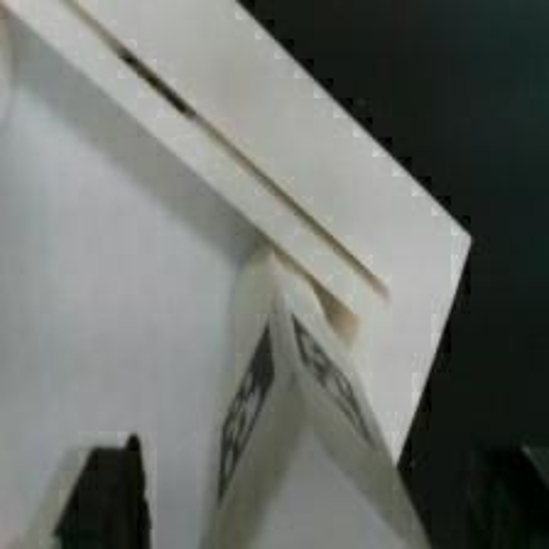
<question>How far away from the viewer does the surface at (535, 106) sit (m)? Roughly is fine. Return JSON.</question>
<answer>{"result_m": 0.15}</answer>
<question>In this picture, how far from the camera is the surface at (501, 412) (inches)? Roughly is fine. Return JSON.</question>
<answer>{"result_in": 7}</answer>
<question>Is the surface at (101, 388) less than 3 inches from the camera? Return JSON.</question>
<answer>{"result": false}</answer>
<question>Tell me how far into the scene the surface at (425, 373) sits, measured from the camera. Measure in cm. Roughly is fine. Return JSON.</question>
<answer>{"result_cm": 13}</answer>
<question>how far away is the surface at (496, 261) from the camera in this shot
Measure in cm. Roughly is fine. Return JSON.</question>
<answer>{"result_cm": 16}</answer>
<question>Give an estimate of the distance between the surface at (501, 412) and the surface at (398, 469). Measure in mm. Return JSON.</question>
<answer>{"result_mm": 47}</answer>
